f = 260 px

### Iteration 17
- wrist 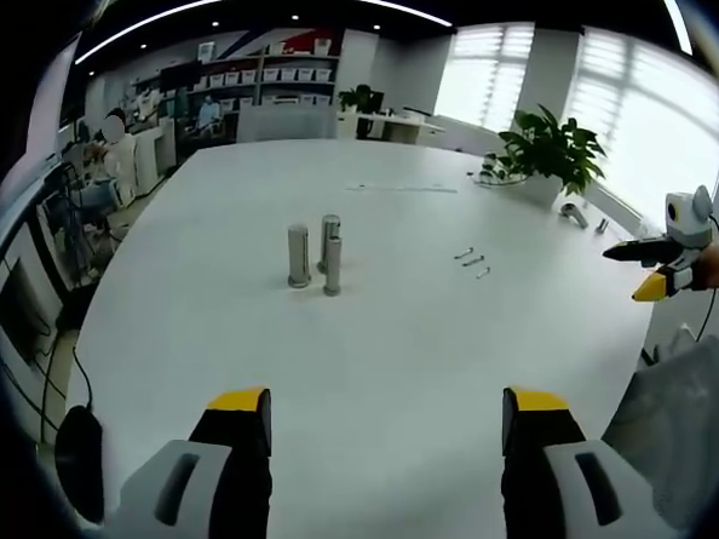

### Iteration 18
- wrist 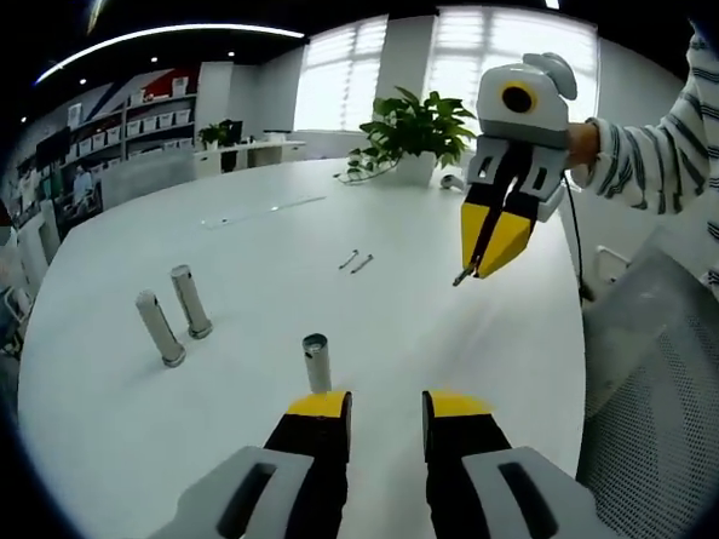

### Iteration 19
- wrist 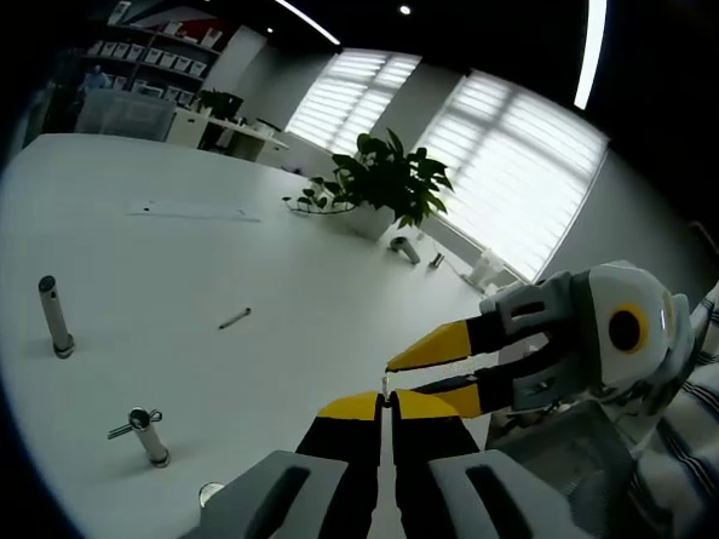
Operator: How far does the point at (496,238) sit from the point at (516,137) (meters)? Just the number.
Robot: 1.087
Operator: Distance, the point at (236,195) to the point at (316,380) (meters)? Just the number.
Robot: 0.516
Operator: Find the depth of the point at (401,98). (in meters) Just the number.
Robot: 2.527
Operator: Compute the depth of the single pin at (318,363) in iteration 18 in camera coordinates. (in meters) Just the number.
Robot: 0.131
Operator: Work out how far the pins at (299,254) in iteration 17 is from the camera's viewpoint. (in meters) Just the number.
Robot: 0.249
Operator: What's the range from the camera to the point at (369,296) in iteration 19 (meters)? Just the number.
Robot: 0.488
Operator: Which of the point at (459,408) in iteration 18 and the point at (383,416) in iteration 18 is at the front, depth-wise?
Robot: point at (459,408) in iteration 18
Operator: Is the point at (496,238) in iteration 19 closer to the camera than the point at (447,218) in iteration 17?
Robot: No
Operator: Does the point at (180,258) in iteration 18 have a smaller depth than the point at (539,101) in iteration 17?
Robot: Yes
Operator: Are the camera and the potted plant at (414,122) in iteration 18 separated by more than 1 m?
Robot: No
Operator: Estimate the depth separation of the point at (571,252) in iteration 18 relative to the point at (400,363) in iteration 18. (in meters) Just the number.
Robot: 1.600
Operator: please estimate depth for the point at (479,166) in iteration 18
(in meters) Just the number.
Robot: 0.173
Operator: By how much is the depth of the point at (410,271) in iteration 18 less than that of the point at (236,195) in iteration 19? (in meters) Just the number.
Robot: 0.247
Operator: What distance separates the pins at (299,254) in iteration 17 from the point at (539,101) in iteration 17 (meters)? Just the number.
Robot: 3.078
